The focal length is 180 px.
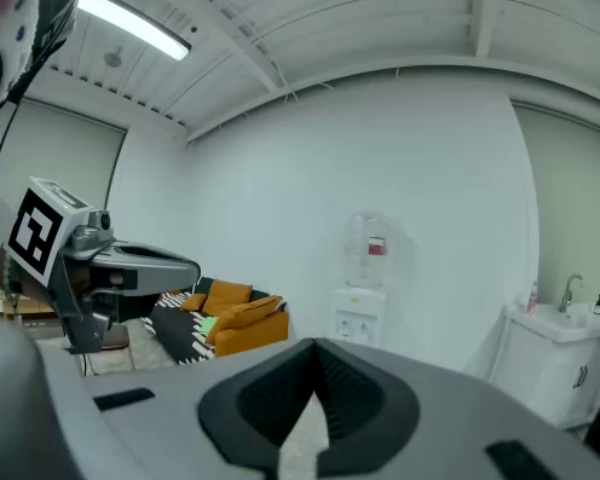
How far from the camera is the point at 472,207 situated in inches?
35.37

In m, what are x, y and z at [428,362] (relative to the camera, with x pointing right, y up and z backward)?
(0.857, -0.819, -0.903)

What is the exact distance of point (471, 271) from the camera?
864mm

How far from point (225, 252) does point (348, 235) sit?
4.659 ft

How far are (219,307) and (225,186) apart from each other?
1378 millimetres

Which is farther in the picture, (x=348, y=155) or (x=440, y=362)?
(x=348, y=155)

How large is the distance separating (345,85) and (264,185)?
4.226 feet

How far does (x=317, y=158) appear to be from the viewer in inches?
59.68

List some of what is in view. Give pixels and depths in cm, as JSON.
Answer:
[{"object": "dispenser", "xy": [358, 300], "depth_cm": 93.1}]

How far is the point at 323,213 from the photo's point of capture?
1.425 m

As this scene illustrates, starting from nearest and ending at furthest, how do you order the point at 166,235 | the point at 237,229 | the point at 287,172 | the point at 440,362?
the point at 440,362 → the point at 287,172 → the point at 237,229 → the point at 166,235

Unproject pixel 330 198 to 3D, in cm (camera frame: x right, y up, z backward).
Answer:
(24.0, 32.5, -140.9)

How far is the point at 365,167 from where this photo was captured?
1.295 m

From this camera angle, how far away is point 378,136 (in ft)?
4.173

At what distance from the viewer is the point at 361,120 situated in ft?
4.454

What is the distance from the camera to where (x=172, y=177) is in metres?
2.548

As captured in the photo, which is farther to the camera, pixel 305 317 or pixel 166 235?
pixel 166 235

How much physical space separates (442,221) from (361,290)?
2.331 feet
